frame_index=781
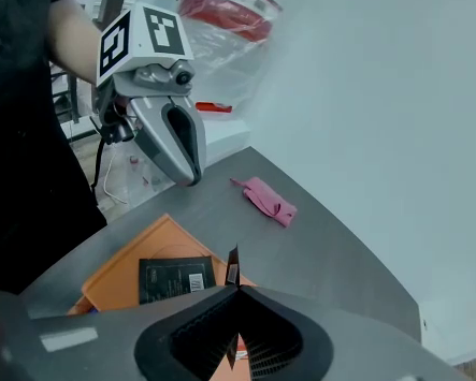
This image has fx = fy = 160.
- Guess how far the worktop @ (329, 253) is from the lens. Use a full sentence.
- The estimated depth of the worktop @ (329, 253) from the camera is 40.7cm.
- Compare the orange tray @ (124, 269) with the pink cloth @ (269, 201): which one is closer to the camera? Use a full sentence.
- Of the orange tray @ (124, 269) and the pink cloth @ (269, 201), the lower depth value goes to the orange tray.
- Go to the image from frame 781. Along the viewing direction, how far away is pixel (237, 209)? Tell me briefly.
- The distance between the lens and pixel (237, 209) is 38.1cm.
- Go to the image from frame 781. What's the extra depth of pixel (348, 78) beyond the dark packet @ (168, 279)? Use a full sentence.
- Behind the dark packet @ (168, 279), at a greater camera distance, sits pixel (348, 78), by 21.0cm.
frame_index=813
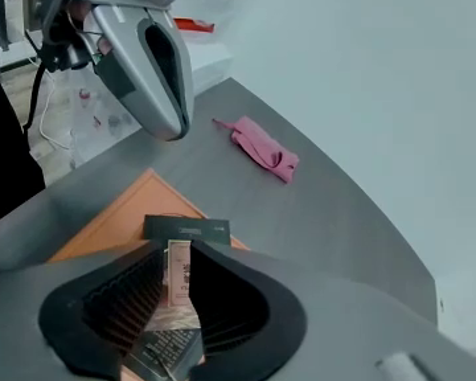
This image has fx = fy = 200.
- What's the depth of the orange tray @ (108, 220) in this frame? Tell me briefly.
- From the lens, the orange tray @ (108, 220) is about 13.8cm away.
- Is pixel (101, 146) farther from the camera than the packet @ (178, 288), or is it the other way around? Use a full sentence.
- From the camera's viewpoint, the farther of pixel (101, 146) and the packet @ (178, 288) is pixel (101, 146).
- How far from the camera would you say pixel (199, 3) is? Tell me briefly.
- Pixel (199, 3) appears at a camera distance of 23.6cm.
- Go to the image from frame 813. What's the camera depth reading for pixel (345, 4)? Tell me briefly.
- The photo places pixel (345, 4) at a depth of 33.7cm.
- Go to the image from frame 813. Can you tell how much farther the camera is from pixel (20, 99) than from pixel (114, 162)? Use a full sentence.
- Taking pixel (114, 162) as the reference, pixel (20, 99) is farther away by 43.1cm.
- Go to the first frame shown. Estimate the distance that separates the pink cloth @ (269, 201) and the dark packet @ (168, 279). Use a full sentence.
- The dark packet @ (168, 279) lies at a distance from the pink cloth @ (269, 201) of about 30.7cm.
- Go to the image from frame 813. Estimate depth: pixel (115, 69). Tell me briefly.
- Pixel (115, 69) sits 9.2cm from the camera.
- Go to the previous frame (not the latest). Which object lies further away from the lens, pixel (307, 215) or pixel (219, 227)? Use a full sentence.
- Checking pixel (307, 215) against pixel (219, 227), the farther from the camera turns out to be pixel (307, 215).
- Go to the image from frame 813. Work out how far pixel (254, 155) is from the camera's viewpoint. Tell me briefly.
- From the lens, pixel (254, 155) is about 38.6cm away.
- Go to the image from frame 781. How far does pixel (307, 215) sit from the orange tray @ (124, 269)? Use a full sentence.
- In the real scene, the orange tray @ (124, 269) and pixel (307, 215) are separated by 47.8cm, point to point.
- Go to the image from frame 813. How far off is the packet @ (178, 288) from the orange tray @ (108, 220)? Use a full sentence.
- Taking depth into account, the orange tray @ (108, 220) and the packet @ (178, 288) are 7.8cm apart.
